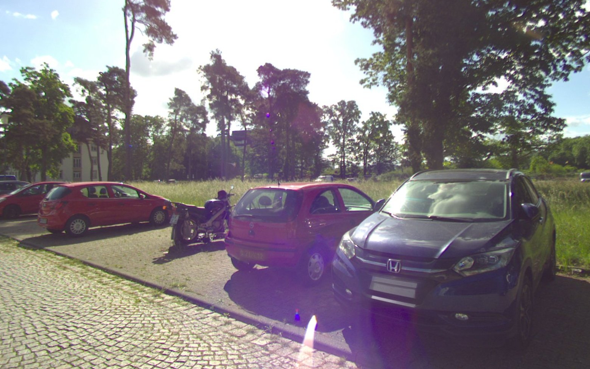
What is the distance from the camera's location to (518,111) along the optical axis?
87.5 feet

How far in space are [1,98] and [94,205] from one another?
147 feet

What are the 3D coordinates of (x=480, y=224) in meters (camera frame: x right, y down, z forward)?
(1.79, 0.37, 3.80)

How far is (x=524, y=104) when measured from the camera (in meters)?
25.7

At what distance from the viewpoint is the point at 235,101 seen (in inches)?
2278

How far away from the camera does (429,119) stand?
21882 mm

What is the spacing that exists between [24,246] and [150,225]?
3.40m

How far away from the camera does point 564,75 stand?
26.5m

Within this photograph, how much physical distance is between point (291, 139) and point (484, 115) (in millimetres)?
35273

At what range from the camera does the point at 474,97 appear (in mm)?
29599

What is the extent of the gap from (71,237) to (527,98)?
2744 centimetres

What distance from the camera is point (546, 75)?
26.8 m

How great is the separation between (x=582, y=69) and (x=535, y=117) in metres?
8.72

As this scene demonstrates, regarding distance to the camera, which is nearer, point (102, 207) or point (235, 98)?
point (102, 207)

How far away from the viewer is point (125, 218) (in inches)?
436

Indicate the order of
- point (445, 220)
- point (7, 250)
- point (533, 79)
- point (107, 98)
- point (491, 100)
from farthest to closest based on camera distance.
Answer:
point (107, 98), point (491, 100), point (533, 79), point (7, 250), point (445, 220)

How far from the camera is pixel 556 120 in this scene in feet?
82.3

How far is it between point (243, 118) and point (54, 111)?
2938 cm

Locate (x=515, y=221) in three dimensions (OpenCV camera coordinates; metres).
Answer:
(2.14, 0.35, 3.84)

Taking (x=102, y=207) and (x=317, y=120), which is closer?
(x=102, y=207)

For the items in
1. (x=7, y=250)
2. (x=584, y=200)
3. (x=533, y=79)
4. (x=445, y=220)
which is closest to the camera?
(x=445, y=220)

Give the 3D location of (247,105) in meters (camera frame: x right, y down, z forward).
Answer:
(-7.83, -12.54, 61.14)

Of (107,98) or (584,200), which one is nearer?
(584,200)
